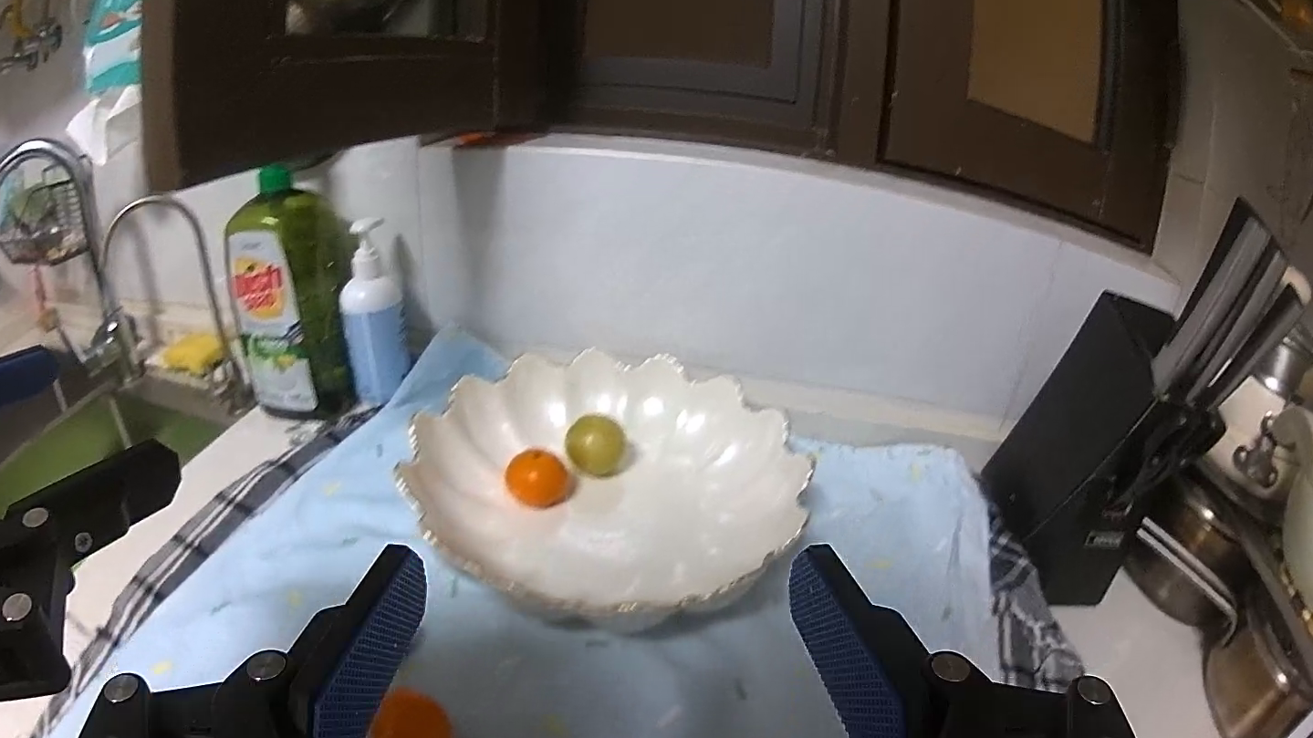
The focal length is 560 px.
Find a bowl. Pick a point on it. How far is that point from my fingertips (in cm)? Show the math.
Where the fingertips would meet: pixel (611, 548), depth ≈ 12.9 cm
Bowl: pixel (689, 459), depth ≈ 45.7 cm
Ahead = object depth − fingertip depth = 45.7 − 12.9 = 32.8 cm
Right of the fingertips ≈ 6.6 cm
Down from the fingertips ≈ 1.7 cm
Distance = √(ahead² + right² + down²) = √(32.8² + 6.6² + 1.7²) = 33.5 cm
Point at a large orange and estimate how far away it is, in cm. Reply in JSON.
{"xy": [411, 729], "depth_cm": 22.4}
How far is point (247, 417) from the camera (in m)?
0.510
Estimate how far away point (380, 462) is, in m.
0.456
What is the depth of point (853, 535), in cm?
39.2
